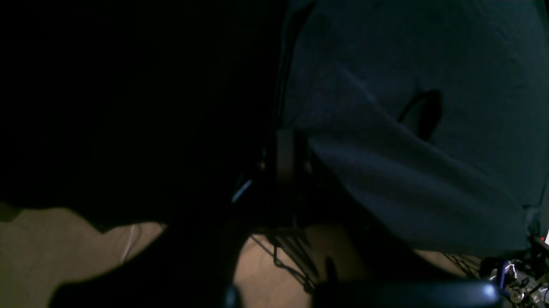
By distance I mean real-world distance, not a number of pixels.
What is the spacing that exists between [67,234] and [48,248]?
6.7cm

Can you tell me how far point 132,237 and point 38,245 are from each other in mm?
243

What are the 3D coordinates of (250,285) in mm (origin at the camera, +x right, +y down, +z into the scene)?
(-119, 555, 993)

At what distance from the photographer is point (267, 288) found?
103.1cm

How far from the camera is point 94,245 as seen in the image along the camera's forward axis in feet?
2.38

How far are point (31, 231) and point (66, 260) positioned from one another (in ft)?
0.42

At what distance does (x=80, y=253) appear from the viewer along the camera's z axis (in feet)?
2.34

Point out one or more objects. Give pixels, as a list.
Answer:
- T-shirt (407, 127)

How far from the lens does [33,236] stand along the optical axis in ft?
2.17

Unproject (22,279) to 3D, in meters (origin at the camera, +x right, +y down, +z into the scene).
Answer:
(-0.759, 0.364, 0.668)

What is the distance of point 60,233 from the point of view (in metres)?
0.68

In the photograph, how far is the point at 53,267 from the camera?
695mm

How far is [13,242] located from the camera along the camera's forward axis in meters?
0.64

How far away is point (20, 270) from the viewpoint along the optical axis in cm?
66.0

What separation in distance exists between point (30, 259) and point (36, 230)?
0.09 m
